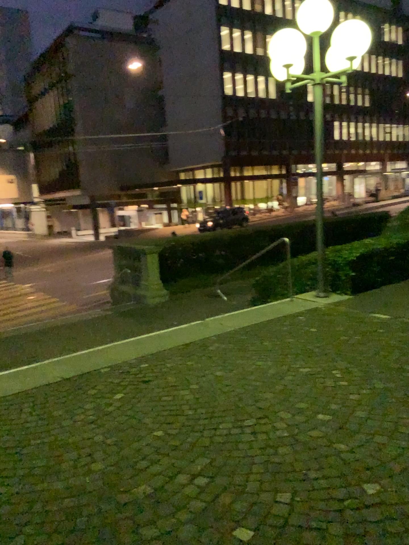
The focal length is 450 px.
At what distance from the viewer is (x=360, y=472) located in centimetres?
258

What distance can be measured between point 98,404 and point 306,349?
220cm

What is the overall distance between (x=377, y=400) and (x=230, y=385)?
3.91ft

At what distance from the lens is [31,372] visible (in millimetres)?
4586

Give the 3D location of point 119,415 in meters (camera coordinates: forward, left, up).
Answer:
(3.51, 0.65, -1.15)

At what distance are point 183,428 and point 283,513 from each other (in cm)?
108

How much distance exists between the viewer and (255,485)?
254cm

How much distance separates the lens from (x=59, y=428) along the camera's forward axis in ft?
11.1

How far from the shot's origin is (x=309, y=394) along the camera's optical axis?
144 inches

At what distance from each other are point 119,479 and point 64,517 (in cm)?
39

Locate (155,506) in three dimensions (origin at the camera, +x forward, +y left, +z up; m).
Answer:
(2.40, 0.25, -1.27)

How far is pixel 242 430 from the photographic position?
3.15m

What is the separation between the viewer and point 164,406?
3.60 metres

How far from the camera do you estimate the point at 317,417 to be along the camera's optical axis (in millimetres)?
3254

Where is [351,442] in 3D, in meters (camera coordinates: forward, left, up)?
(2.89, -0.94, -1.12)

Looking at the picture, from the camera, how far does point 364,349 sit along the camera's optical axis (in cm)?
457
